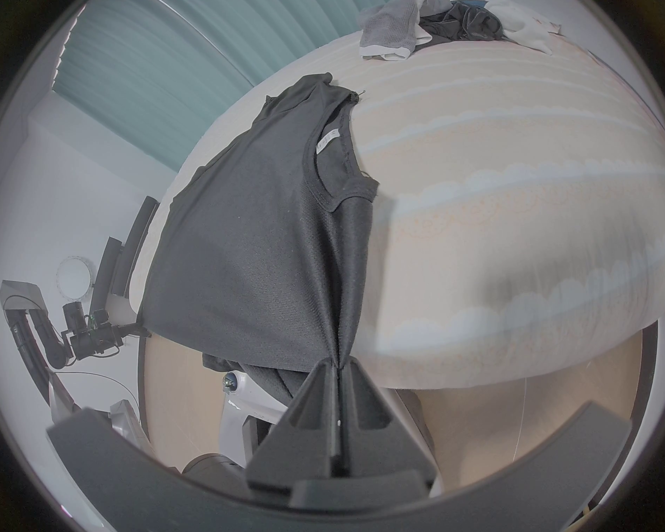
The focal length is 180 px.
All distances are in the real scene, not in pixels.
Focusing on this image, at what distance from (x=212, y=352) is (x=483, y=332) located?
0.216 metres

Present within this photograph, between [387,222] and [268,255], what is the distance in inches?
3.82

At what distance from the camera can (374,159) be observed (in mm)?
132

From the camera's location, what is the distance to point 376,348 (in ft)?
0.305

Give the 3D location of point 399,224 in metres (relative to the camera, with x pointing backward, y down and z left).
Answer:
(-0.105, -0.025, -0.041)

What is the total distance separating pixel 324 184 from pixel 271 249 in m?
0.069

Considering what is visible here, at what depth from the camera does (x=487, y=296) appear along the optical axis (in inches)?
2.82

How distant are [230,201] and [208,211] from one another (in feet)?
0.204

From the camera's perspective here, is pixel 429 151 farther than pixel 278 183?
No

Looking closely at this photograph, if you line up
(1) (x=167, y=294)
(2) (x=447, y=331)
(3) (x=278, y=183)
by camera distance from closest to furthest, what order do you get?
(2) (x=447, y=331) → (3) (x=278, y=183) → (1) (x=167, y=294)

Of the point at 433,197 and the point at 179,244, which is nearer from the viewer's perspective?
the point at 433,197

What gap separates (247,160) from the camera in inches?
9.34

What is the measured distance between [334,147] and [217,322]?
207 millimetres

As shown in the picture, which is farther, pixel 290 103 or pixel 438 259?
pixel 290 103

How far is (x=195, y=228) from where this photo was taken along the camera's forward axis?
0.821 feet

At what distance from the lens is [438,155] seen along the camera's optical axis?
0.106 metres

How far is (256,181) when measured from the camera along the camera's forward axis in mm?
200

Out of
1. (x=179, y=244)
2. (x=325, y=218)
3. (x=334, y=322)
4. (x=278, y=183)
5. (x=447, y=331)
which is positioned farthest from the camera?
(x=179, y=244)

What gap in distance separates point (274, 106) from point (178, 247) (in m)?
0.326

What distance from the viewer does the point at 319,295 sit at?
0.108 m

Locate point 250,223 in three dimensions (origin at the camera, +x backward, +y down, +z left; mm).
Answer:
(-177, -44, 85)

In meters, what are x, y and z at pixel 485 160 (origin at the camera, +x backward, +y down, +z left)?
(-0.088, -0.071, -0.103)

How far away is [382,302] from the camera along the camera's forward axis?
96 millimetres
